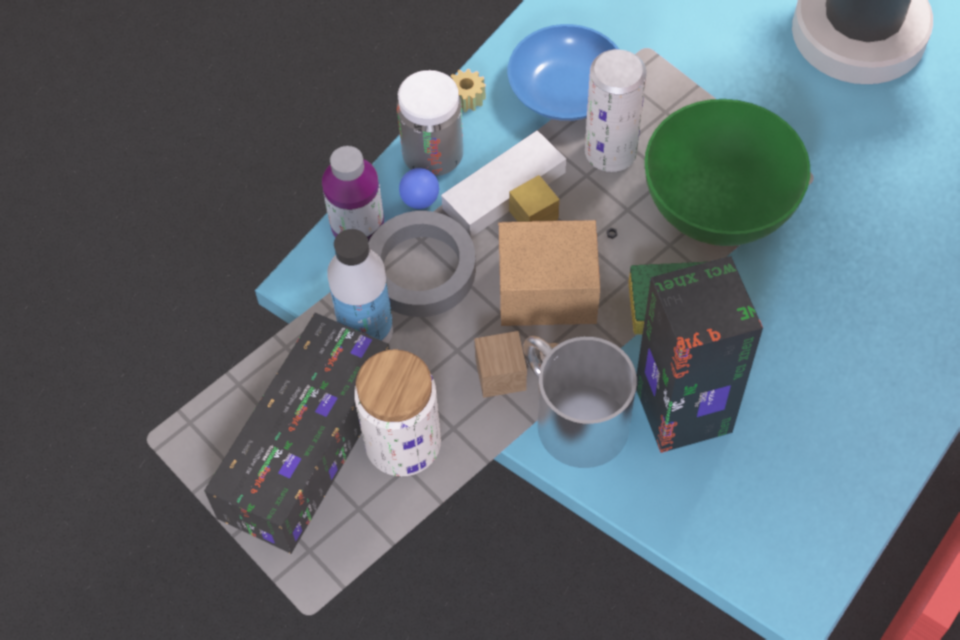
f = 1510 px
(1) Estimate the camera's range to the jar near <430, 122>. In feet, please.
Solution: Approx. 4.7 ft.
(2) Checking: how far is the block near <500, 364> from my camera right now (feet)?
Solution: Approx. 4.5 ft.
(3) Taking depth into account, what's the distance between the block near <500, 364> and pixel <137, 149> (feet)?
Solution: Approx. 4.0 ft.
(4) Range to pixel <700, 104> (feet)?
Solution: Approx. 4.8 ft.
(5) Compute the depth of pixel <137, 149> in camera coordinates. In feet, please.
Solution: Approx. 7.9 ft.
(6) If I'm looking through this camera, how far away is pixel <604, 625> (feet)?
Solution: Approx. 6.6 ft.
(7) Which is nearer in depth, pixel <116, 255> or pixel <786, 258>?
Solution: Pixel <786, 258>.
